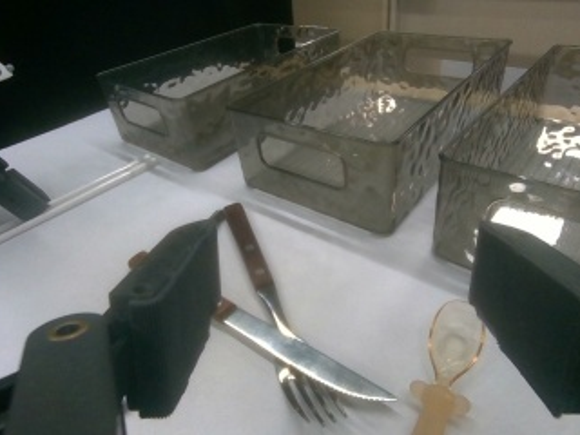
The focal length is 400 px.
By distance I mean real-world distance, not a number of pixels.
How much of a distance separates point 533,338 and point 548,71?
38.5 centimetres

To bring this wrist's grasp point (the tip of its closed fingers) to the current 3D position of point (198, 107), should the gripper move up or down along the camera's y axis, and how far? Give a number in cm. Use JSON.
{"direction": "up", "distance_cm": 10.8}

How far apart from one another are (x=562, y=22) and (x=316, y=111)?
58.0 centimetres

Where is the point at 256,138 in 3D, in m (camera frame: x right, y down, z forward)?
(-0.026, -0.063, 0.317)

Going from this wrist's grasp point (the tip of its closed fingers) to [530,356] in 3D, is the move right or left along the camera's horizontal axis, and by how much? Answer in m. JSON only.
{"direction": "right", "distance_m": 0.036}

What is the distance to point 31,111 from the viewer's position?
22.67 inches

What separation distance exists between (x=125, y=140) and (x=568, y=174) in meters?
0.459

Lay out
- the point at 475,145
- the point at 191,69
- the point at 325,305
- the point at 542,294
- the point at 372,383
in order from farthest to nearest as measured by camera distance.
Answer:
1. the point at 191,69
2. the point at 475,145
3. the point at 325,305
4. the point at 372,383
5. the point at 542,294

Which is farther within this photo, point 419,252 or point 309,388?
point 419,252

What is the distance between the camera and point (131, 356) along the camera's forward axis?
0.222ft

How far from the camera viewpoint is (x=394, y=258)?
10.64 inches

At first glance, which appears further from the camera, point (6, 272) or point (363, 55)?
point (363, 55)

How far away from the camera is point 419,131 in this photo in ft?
0.876

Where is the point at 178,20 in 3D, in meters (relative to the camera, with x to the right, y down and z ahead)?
(-0.196, -0.347, 0.703)

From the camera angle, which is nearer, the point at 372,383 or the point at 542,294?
the point at 542,294

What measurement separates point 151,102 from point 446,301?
1.028 feet

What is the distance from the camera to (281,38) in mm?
567

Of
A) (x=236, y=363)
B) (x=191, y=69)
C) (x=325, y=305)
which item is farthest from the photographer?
(x=191, y=69)

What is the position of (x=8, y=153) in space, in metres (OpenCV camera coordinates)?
(-0.338, -0.077, 0.487)

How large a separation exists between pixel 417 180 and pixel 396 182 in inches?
1.59

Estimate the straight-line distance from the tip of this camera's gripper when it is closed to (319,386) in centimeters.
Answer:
11.7

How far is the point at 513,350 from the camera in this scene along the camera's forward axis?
3.32 inches

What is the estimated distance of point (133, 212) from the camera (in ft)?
1.166

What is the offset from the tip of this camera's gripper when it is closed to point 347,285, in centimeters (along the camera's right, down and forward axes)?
(2.3, 3.8, 14.4)

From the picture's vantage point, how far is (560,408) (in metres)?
0.071

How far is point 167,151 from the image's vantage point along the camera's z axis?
1.362 feet

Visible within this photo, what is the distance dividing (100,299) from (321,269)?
0.152 m
